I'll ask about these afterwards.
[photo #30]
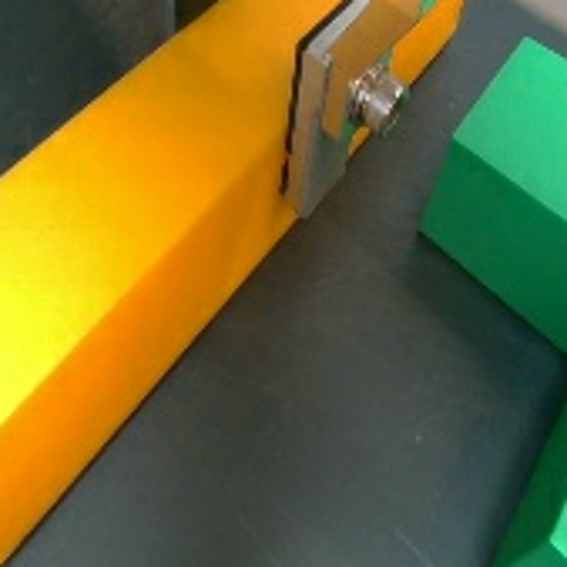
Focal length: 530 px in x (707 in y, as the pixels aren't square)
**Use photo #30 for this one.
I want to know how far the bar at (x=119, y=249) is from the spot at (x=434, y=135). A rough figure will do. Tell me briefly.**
Somewhere around 12 cm.

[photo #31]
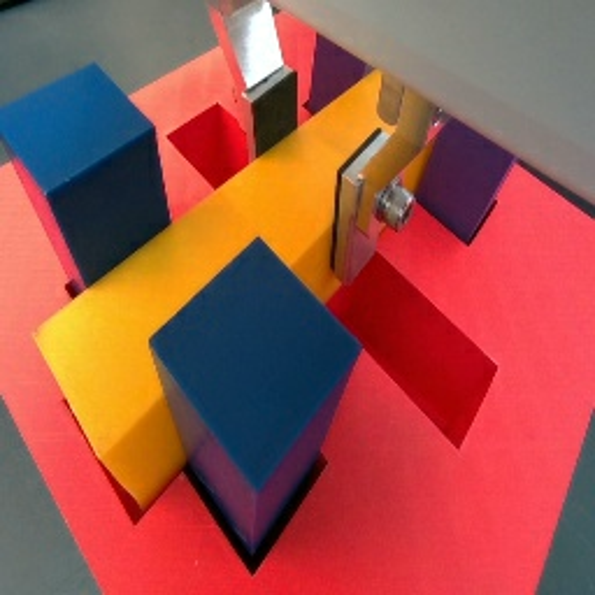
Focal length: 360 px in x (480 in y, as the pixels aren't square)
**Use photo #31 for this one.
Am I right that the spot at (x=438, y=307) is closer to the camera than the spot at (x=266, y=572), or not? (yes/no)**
no

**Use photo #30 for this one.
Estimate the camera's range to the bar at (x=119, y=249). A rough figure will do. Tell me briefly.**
Roughly 10 cm.

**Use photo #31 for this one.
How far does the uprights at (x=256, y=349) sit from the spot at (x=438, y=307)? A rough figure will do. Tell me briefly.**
Close to 10 cm.

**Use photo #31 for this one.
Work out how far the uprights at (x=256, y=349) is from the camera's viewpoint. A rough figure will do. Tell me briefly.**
Approximately 7 cm.

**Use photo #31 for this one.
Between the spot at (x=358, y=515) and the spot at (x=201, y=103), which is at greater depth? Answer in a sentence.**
The spot at (x=201, y=103) is further away.

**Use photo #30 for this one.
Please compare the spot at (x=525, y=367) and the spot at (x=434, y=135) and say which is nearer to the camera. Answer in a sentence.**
That would be the spot at (x=525, y=367).

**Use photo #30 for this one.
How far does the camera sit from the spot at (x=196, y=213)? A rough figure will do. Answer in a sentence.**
It's roughly 11 cm from the lens.

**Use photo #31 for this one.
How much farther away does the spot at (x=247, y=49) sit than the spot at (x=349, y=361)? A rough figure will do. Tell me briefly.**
Around 5 cm, I think.

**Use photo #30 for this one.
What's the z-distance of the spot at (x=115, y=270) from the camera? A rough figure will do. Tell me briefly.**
Close to 10 cm.

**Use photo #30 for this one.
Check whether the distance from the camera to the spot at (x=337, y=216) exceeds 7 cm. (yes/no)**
yes

